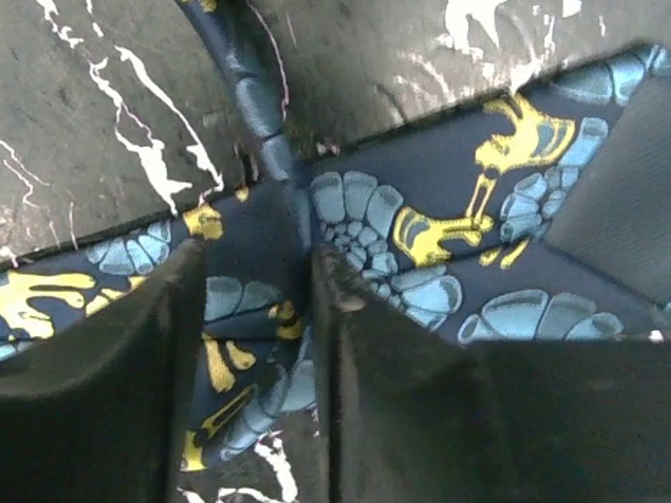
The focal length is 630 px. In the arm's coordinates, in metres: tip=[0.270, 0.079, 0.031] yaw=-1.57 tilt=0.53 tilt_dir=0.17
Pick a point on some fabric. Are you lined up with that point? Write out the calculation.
Fabric: at (444, 203)
Going straight down, the gripper lands at: (262, 227)
Offset right in the picture ≈ 0.046 m
Offset up in the picture ≈ 0.008 m
Picture right, in the arm's axes = (cos(yaw), sin(yaw)) = (cos(-1.57), sin(-1.57)) = (0.001, -1.000)
Picture up, in the arm's axes = (-sin(yaw), cos(yaw)) = (1.000, 0.001)
Move = offset right × picture right + offset up × picture up = 0.046 × (0.001, -1.000) + 0.008 × (1.000, 0.001) = (0.008, -0.046) m
Goal = tip + move = (0.270, 0.079) + (0.008, -0.046) = (0.278, 0.033) m
Distance to move = √(0.008² + (-0.046)²) = 0.047 m
Lined up (within 0.02 m)? 0.047 ≥ 0.02, so no
